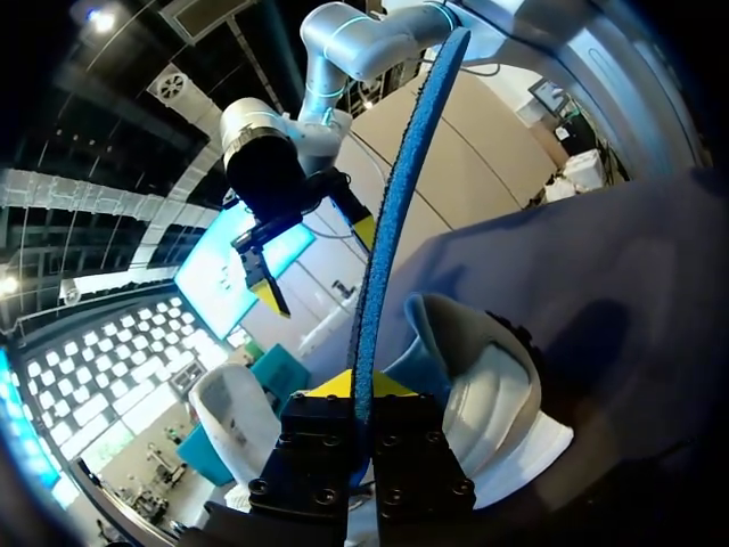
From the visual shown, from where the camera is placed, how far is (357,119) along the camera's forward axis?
6.291ft

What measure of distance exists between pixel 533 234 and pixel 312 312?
2.205m

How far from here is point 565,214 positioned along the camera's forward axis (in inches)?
9.50

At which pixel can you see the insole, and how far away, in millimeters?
(393, 228), 66 millimeters

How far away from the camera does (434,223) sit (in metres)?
2.121

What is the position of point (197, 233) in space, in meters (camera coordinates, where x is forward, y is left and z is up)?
(5.458, 4.571, 1.276)

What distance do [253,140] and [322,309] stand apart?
2.218m

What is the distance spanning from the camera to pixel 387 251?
0.067m

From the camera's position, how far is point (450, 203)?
2095mm

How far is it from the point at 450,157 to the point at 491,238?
2022mm

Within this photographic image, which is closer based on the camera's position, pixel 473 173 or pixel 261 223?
pixel 261 223

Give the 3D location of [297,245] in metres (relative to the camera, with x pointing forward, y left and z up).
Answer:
(1.510, 0.419, 0.217)

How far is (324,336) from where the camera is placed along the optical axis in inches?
74.51

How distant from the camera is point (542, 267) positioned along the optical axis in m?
0.223

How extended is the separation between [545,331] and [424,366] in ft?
0.399

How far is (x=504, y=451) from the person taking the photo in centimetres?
7.6

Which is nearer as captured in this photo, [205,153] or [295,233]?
[295,233]
